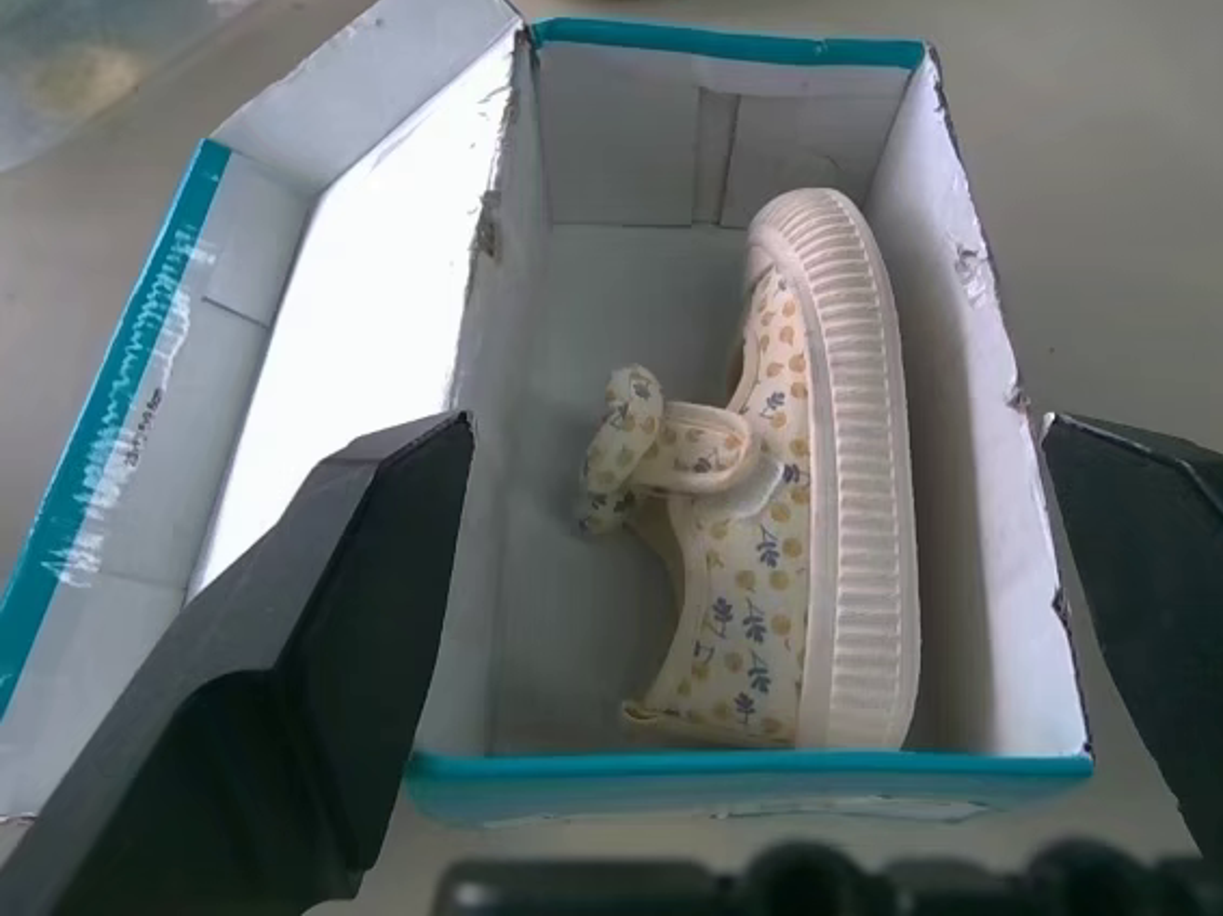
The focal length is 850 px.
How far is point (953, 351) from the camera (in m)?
0.198
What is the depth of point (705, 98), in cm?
23.6
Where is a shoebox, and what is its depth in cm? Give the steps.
Pixel: (482, 208)
Endpoints: (93, 389), (1020, 389)
Span in the image = 1020 − 93 = 927 px
Real span ≈ 21.0 cm
Depth = focal length × real span ÷ span in the image = 850 × 21.0 ÷ 927 = 19.3 cm
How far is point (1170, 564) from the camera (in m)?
0.078
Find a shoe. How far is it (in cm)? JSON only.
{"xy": [770, 500], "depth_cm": 18.9}
